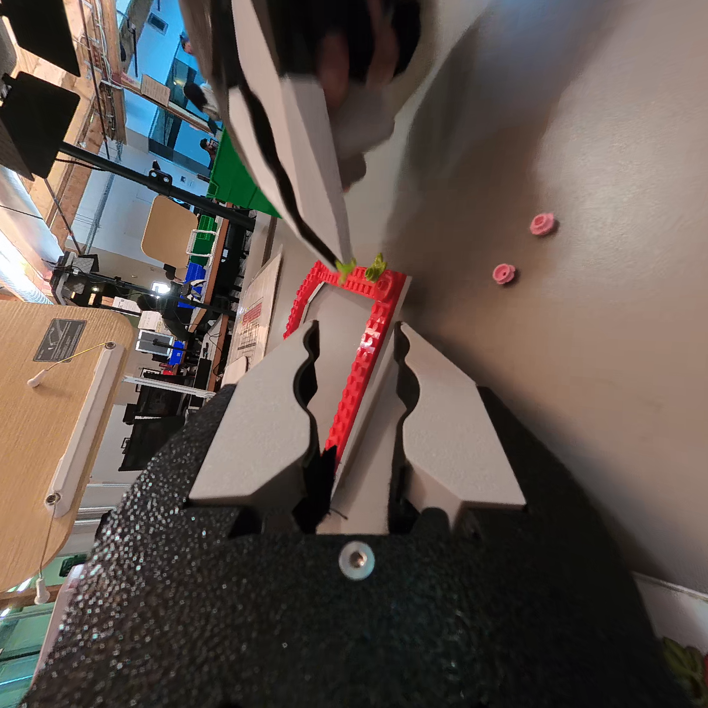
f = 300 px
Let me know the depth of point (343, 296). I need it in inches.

about 9.0 in

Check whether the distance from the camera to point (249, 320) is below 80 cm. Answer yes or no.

yes

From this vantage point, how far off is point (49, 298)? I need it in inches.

about 186.0 in

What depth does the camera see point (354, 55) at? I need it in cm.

about 12.1 cm

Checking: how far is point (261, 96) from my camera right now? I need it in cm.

about 11.8 cm

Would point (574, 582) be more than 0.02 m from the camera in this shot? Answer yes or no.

yes

